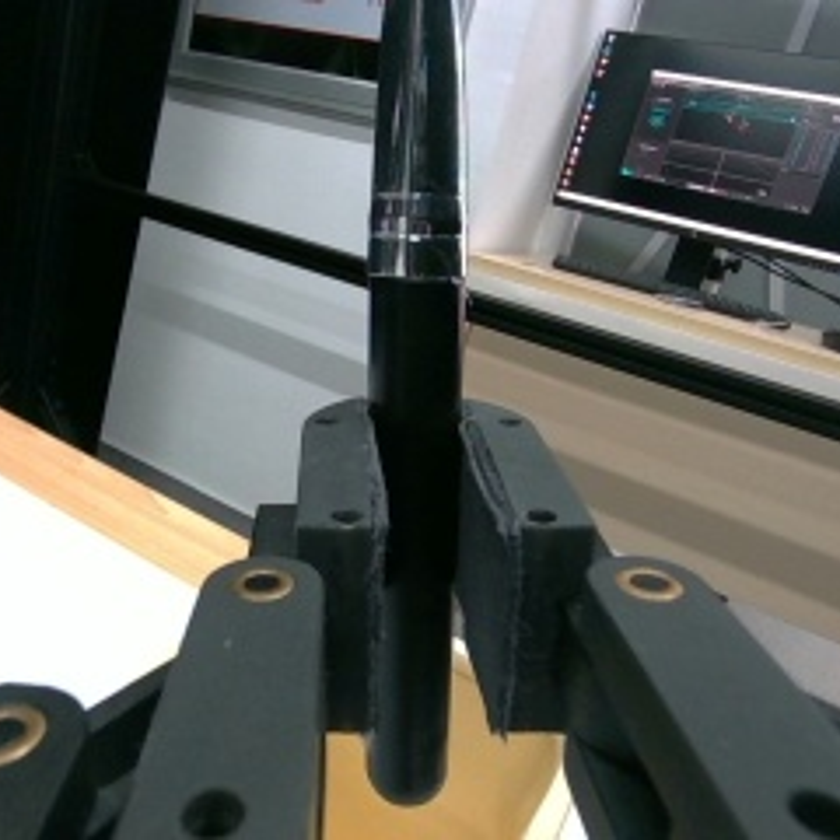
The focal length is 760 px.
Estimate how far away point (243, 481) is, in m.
1.645
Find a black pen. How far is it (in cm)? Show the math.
Pixel: (418, 257)
Opposite edges: (372, 402), (460, 402)
Apparent size = 460 - 372 = 88 px
Physical size ≈ 1.2 cm
Depth = focal length * physical size / apparent size = 760 * 1.2 / 88 = 10.4 cm
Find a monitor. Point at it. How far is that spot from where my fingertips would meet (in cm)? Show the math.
Where the fingertips would meet: at (408, 464), depth ≈ 11.2 cm
Monitor: at (743, 148), depth ≈ 146.0 cm
Ahead = object depth - fingertip depth = 146.0 - 11.2 = 134.8 cm
Right of the fingertips ≈ 75.4 cm
Down from the fingertips ≈ -53.0 cm
Straight-line distance = sqrt(ahead^2 + right^2 + down^2) = sqrt(134.8^2 + 75.4^2 + (-53.0)^2) = 163.3 cm
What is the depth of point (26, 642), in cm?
31.3
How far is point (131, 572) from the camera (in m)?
0.381
